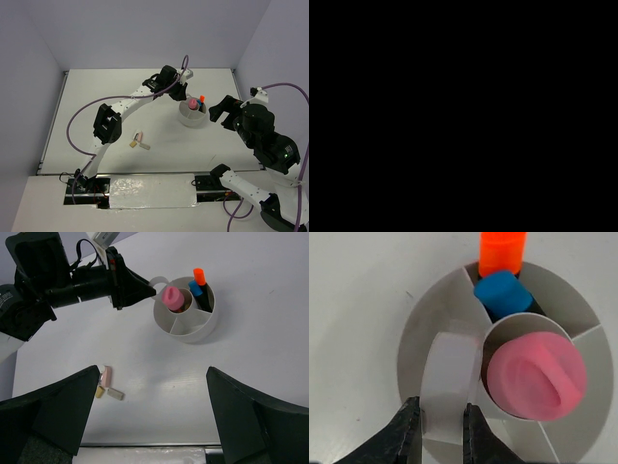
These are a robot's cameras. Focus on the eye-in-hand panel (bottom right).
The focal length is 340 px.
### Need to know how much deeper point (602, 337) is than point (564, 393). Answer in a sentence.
Point (602, 337) is farther by 82 millimetres.

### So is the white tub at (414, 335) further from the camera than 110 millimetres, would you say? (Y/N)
Y.

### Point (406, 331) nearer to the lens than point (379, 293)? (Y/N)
Y.

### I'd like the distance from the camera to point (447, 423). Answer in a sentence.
That's 134 millimetres.

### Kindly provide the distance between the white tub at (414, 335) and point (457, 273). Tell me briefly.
Roughly 47 millimetres.

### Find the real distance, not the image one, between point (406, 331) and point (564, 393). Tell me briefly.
About 99 millimetres.

